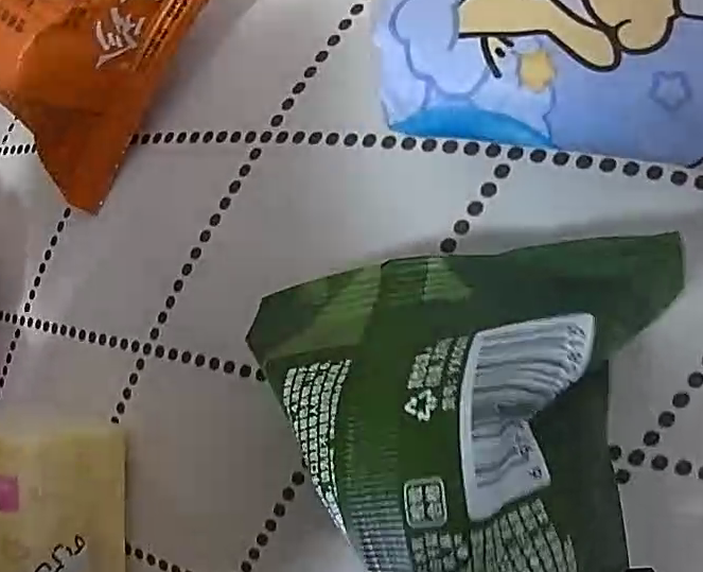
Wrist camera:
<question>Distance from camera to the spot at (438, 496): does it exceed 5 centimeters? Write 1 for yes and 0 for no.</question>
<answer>1</answer>
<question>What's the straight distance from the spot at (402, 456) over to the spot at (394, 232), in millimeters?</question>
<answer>My estimate is 62 millimeters.</answer>
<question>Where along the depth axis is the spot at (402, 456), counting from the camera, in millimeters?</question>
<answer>Approximately 93 millimeters.</answer>
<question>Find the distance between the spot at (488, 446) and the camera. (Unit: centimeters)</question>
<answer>I'd estimate 9.3 centimeters.</answer>
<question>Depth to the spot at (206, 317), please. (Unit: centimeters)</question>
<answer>Maybe 16.4 centimeters.</answer>
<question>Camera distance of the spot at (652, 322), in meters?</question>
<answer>Looks like 0.114 meters.</answer>
